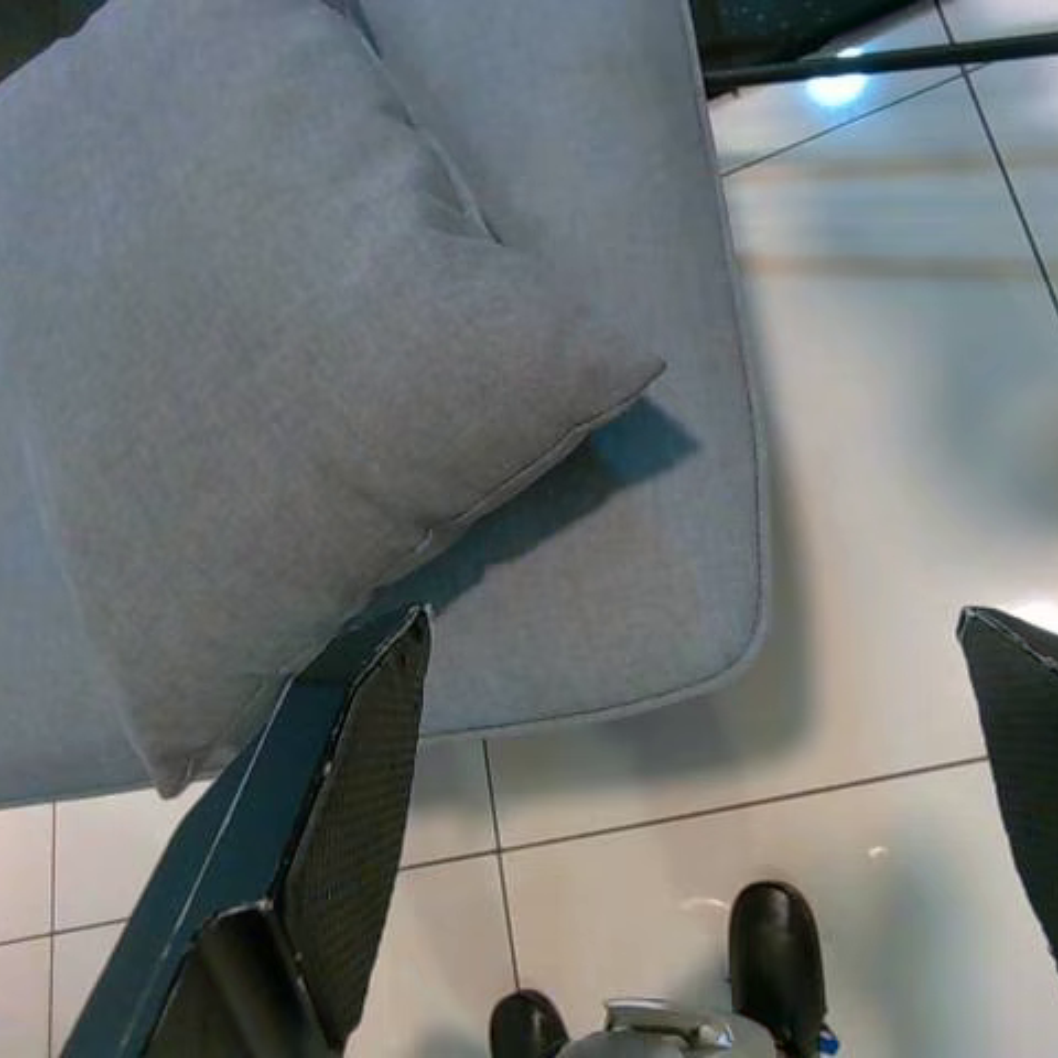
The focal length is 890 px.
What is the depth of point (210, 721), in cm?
36.3
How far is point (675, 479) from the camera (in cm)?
38.1
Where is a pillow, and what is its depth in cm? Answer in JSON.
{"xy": [281, 362], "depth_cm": 32.5}
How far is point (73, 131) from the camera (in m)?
0.411
